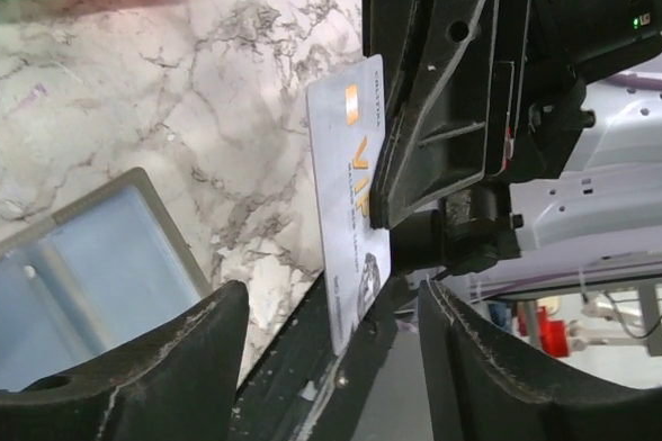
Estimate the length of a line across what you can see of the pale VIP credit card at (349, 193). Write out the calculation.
Real size ≈ 8.2 cm
Endpoints: (344, 70), (355, 328)
Apparent size = sqrt((355 - 344)^2 + (328 - 70)^2) = 258 px
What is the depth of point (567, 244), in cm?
77.6
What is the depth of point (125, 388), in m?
0.069
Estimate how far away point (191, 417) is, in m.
0.093
